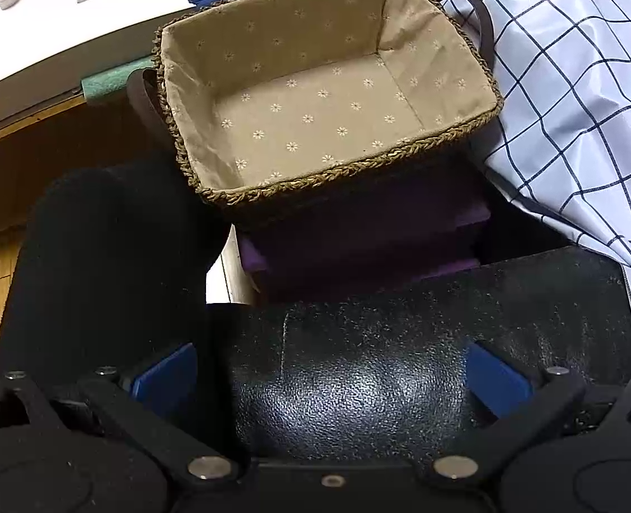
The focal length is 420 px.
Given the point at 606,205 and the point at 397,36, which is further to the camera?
the point at 397,36

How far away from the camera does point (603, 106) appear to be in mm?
210

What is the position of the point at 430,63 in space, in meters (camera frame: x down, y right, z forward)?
(-0.167, 0.098, 0.325)

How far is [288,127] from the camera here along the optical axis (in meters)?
0.357

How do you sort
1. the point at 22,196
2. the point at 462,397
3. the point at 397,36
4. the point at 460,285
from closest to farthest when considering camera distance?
the point at 462,397, the point at 460,285, the point at 397,36, the point at 22,196

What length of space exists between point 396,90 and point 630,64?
0.219 metres

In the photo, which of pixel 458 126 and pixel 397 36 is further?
pixel 397 36

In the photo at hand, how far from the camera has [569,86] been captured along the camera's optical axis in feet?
0.767

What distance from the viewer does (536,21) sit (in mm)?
250

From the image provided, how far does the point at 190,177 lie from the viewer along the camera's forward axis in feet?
0.800

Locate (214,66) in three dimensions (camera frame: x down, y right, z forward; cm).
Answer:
(-16.8, -9.2, 33.8)

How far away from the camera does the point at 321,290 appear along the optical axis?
0.369m

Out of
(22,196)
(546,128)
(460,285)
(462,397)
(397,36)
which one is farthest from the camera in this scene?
(22,196)

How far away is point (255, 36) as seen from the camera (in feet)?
1.083

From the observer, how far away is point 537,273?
20.4cm

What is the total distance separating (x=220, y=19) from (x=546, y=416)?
35.1 centimetres

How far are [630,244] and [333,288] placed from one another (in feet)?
0.810

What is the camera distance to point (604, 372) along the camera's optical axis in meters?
0.161

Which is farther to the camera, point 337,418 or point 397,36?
point 397,36

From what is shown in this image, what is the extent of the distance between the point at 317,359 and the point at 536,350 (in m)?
0.104

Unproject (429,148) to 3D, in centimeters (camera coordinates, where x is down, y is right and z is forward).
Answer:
(-7.1, 7.4, 26.0)

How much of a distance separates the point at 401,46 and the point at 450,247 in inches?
7.65

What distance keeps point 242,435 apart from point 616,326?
0.190m
